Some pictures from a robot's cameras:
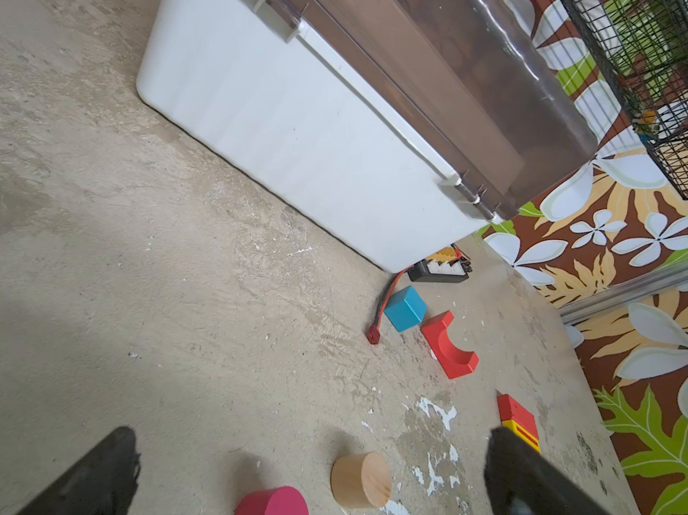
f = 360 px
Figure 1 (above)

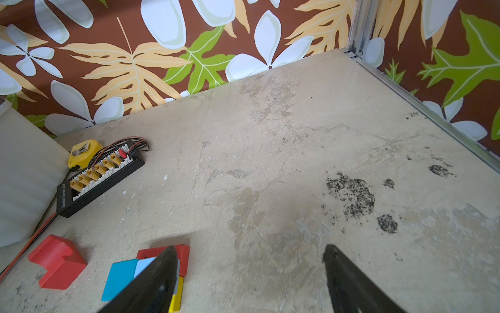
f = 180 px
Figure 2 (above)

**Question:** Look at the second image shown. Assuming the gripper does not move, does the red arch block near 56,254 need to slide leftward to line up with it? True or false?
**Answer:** False

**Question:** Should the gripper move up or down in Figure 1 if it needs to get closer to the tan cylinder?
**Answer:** Down

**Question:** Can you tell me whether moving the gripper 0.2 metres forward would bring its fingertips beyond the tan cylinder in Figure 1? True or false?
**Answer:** True

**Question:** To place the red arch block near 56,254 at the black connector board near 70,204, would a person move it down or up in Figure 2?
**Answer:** Up

